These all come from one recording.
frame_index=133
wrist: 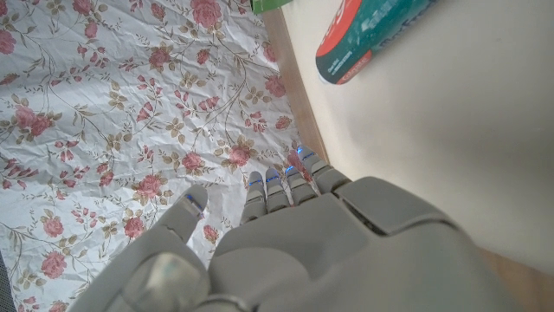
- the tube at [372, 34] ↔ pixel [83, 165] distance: 682 mm
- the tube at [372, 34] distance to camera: 104 mm
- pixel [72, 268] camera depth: 497 mm
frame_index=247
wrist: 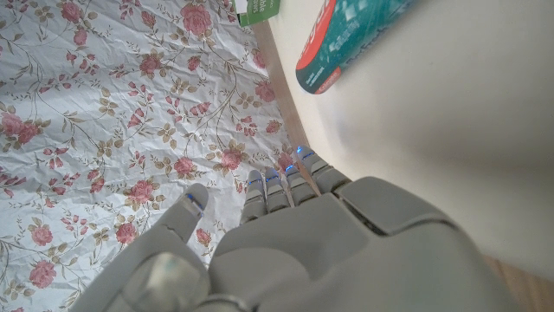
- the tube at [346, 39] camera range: 109 mm
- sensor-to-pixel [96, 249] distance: 494 mm
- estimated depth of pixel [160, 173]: 515 mm
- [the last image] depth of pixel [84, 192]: 496 mm
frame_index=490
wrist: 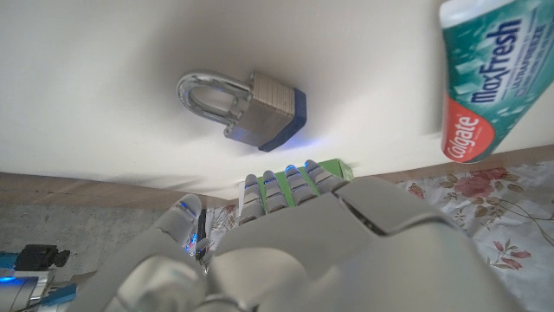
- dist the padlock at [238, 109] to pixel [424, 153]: 268 mm
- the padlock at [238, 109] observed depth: 114 mm
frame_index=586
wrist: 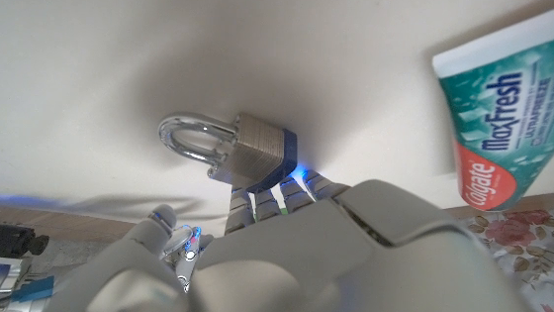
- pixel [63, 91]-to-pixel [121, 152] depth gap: 50 mm
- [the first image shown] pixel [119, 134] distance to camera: 518 mm
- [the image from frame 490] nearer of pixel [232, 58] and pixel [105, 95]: pixel [232, 58]
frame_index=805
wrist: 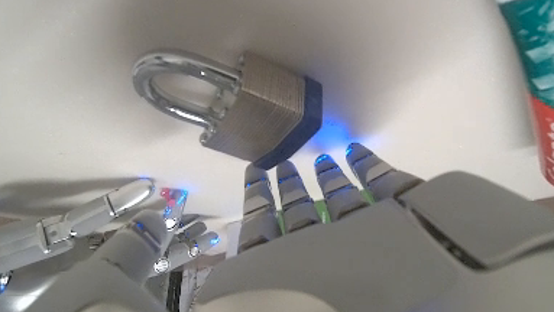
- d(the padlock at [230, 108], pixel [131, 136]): 88 mm
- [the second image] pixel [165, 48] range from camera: 553 mm
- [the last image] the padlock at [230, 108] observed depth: 121 mm
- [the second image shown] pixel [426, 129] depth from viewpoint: 109 mm
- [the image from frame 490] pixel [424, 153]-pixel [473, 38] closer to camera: pixel [473, 38]
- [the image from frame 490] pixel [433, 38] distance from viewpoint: 92 mm
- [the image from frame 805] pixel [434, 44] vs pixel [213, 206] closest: pixel [434, 44]
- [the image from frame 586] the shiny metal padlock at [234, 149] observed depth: 108 mm
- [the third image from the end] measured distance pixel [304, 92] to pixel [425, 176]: 533 mm
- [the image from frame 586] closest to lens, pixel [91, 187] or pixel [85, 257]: pixel [91, 187]
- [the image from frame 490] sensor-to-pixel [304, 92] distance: 124 mm
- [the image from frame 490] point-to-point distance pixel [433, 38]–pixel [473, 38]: 16 mm
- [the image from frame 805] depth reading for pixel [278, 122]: 125 mm
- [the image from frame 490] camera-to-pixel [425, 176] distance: 497 mm
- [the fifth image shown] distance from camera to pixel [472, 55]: 123 mm
